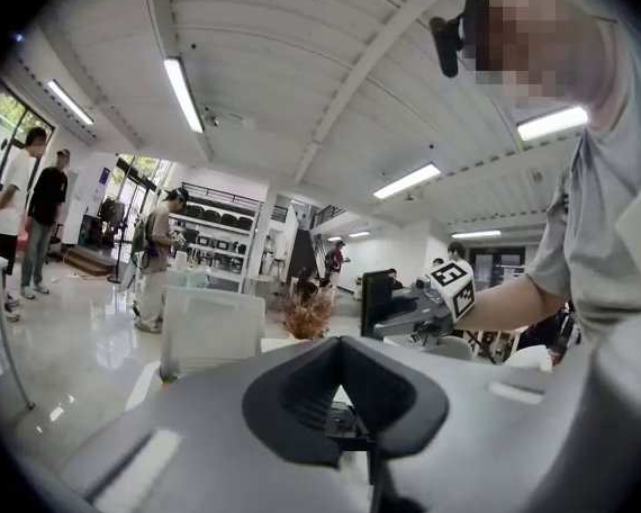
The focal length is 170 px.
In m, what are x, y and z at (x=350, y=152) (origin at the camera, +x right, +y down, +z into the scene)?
(0.441, -1.614, 2.351)

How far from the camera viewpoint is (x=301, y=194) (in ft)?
11.953

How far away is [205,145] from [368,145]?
2902mm

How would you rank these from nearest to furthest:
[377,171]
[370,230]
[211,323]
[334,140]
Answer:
1. [211,323]
2. [334,140]
3. [377,171]
4. [370,230]

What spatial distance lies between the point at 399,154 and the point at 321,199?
204.0 cm

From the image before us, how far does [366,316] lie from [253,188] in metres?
7.004

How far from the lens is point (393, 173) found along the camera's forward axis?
2.603m

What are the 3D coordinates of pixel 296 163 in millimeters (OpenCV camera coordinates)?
(-477, -1761, 2984)

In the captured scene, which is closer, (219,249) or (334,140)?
(334,140)

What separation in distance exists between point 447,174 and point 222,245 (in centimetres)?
402.1

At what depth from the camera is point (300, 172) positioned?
2.953 meters

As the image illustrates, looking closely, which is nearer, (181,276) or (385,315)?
(385,315)

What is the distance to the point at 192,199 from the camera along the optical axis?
2.674 meters

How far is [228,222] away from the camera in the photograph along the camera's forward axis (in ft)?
9.395

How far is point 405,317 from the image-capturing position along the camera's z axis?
24.8 cm

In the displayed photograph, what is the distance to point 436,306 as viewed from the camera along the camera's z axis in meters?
0.243

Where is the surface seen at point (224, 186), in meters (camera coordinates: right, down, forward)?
(-3.772, -2.718, 5.920)

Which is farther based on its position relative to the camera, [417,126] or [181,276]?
[181,276]

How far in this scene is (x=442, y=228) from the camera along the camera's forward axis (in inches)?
152.00

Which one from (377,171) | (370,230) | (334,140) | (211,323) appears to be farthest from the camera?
(370,230)

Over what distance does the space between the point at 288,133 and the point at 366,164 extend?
4.364ft

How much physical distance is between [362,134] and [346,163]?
0.745 meters

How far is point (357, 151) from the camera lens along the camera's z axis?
2292mm
